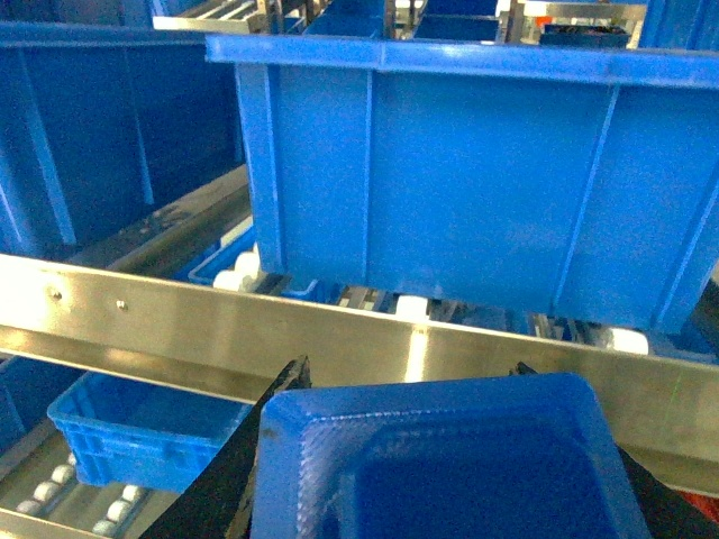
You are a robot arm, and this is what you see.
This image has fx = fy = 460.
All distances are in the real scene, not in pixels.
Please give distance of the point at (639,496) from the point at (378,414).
Around 0.037 meters.
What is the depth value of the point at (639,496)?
Around 0.061 meters.
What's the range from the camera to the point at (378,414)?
Around 0.063 meters.
